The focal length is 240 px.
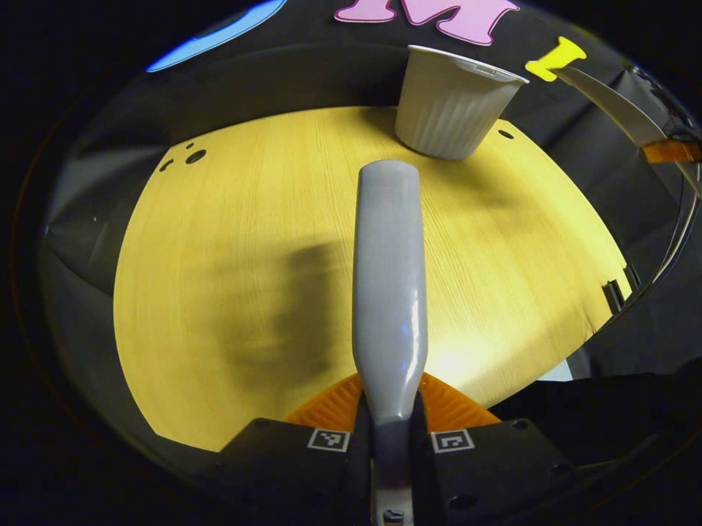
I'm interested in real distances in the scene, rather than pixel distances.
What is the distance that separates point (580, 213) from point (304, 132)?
602mm

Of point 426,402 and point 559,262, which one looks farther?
point 559,262

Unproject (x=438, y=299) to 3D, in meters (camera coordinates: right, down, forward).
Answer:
(0.093, 0.046, 0.236)

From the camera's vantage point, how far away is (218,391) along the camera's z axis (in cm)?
18.9

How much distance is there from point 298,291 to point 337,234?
3.39 inches

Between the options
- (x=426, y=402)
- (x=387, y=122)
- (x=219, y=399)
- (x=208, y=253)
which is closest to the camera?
(x=426, y=402)

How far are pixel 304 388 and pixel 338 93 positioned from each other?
57.5 centimetres

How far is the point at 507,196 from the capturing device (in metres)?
0.31

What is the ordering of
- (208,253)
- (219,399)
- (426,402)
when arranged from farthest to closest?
1. (208,253)
2. (219,399)
3. (426,402)

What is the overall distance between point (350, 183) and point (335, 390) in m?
0.28

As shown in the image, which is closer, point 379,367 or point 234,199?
point 379,367

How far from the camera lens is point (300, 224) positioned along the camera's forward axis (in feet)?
0.90

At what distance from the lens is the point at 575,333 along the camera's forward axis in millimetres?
209

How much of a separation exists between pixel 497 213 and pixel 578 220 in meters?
0.24

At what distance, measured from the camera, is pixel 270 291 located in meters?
0.24

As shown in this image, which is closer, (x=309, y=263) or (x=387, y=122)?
(x=309, y=263)

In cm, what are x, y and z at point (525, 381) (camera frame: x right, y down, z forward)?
(20.4, 16.8, 19.0)

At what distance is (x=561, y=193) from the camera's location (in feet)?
1.09

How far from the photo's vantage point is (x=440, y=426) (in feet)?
0.21

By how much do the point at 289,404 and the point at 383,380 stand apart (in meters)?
0.17

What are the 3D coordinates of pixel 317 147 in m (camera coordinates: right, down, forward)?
(-0.063, -0.214, 0.339)

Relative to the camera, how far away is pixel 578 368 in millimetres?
686

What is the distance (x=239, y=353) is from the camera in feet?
0.69
